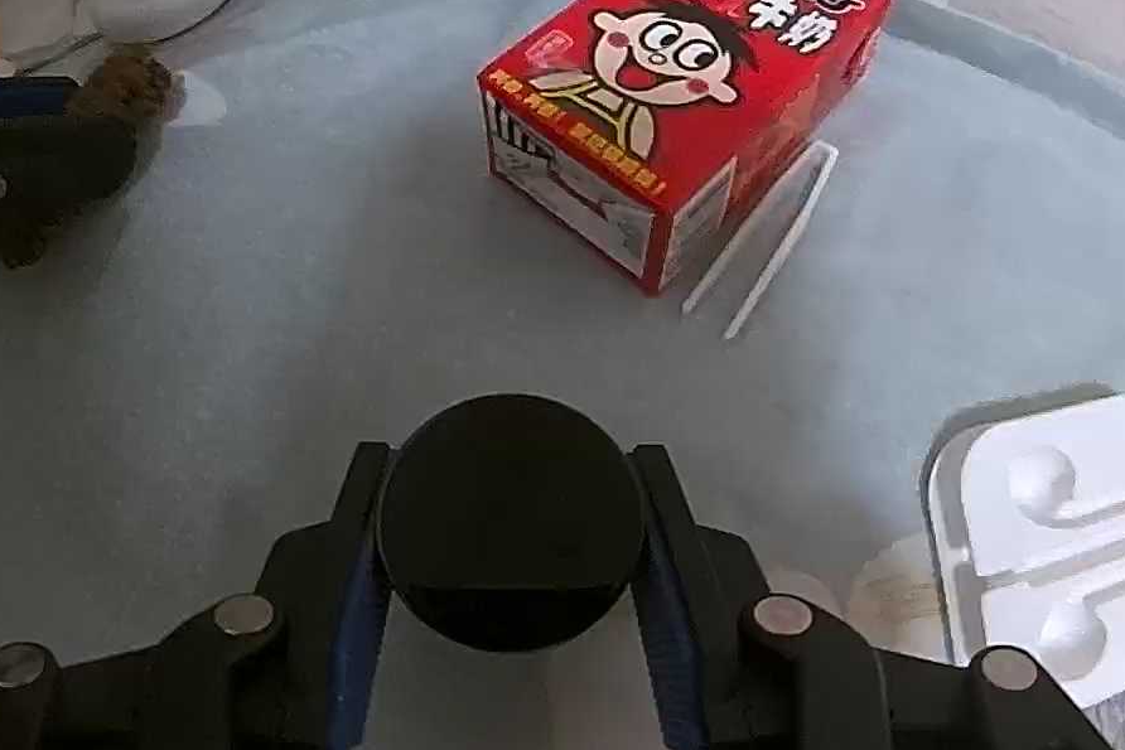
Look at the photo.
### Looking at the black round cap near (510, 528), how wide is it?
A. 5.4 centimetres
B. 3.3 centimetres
B

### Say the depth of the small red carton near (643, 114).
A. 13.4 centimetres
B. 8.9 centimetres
A

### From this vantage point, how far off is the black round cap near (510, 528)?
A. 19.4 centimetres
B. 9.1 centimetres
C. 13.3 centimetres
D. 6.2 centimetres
B

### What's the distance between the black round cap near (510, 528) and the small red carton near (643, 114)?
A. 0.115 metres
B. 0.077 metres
B

